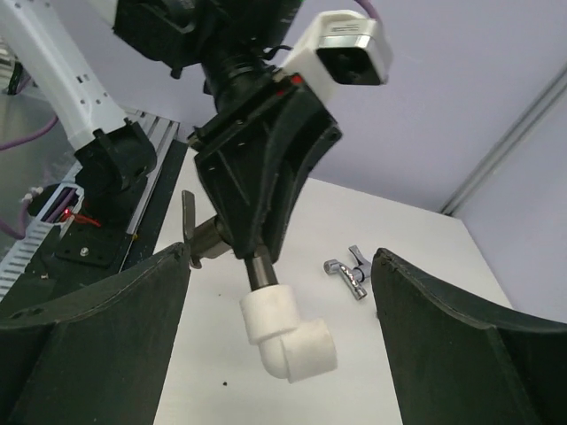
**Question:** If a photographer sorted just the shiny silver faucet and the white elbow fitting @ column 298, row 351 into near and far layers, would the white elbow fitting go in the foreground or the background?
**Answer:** The foreground

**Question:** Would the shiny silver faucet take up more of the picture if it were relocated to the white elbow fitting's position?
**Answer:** Yes

